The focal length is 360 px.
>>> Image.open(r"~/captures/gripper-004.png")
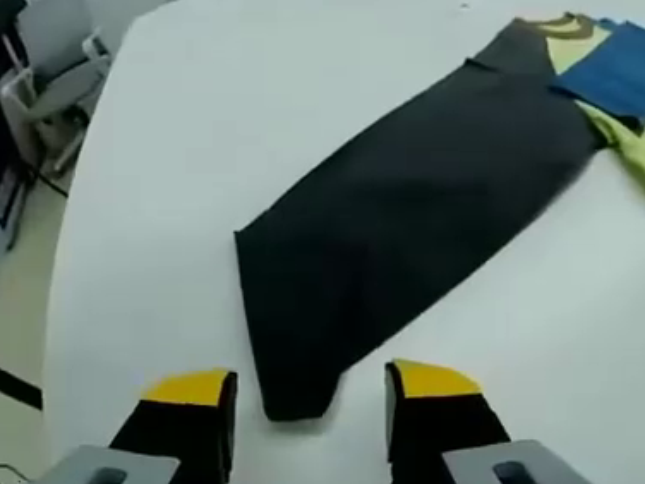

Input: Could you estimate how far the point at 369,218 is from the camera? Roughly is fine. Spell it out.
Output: Seven inches.
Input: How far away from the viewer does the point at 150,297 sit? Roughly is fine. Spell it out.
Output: Seven inches.
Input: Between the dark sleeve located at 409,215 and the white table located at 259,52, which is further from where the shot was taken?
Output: The white table.
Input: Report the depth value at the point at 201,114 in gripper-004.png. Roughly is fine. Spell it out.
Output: Twelve inches.
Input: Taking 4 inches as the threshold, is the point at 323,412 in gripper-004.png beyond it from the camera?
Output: Yes.
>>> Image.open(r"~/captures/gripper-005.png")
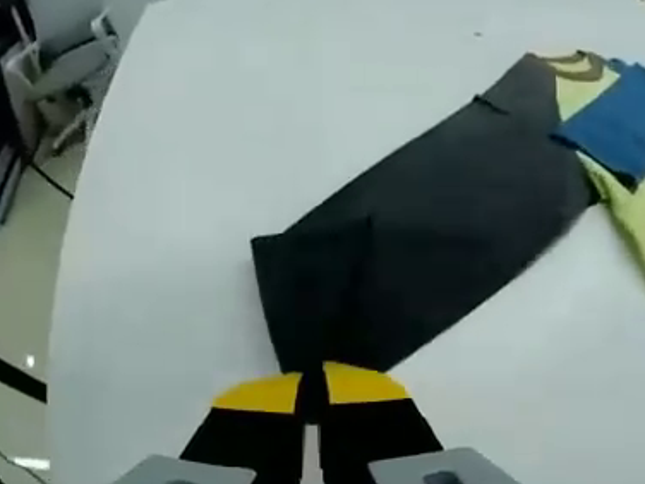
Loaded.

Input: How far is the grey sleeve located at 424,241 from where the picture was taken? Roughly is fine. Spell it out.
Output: Eight inches.
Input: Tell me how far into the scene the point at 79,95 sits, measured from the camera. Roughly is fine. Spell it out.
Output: Sixty inches.
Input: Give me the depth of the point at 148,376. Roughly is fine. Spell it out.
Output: Seven inches.
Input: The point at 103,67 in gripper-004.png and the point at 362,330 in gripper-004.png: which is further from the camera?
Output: The point at 103,67 in gripper-004.png.
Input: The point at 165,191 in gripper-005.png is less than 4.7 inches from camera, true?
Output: No.
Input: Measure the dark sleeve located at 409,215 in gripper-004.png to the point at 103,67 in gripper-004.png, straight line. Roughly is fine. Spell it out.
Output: Sixty-nine inches.
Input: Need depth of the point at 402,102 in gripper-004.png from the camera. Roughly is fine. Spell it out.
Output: Ten inches.
